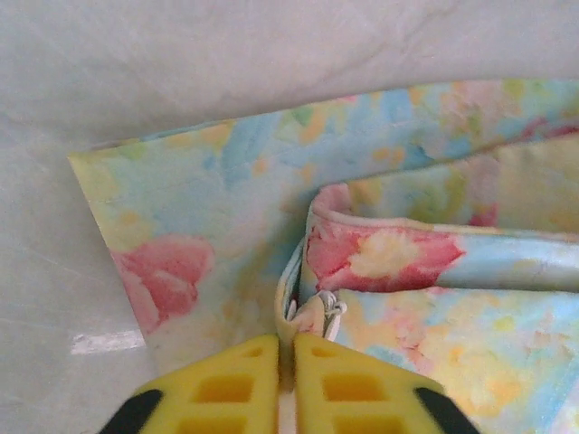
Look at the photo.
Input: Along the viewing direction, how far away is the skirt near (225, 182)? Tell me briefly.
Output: 10.8 cm.
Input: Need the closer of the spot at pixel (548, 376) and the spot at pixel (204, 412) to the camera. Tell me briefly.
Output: Closer: the spot at pixel (204, 412)
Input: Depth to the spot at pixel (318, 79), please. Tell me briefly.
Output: Depth: 11.8 cm.
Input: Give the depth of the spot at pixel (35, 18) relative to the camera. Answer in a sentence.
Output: The spot at pixel (35, 18) sits about 8.4 cm away.
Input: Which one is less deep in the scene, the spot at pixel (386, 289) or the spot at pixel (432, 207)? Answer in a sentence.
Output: The spot at pixel (386, 289) is in front.
